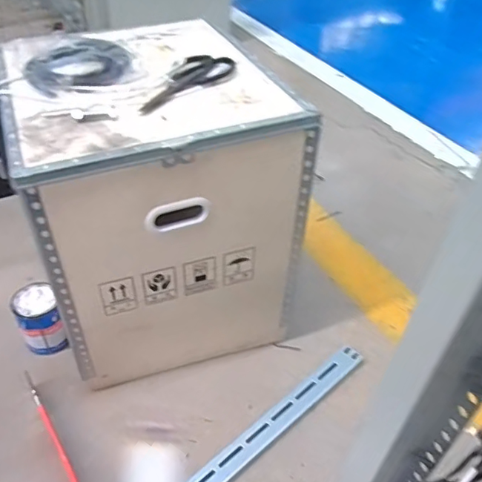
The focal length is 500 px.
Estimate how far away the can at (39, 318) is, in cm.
106.9
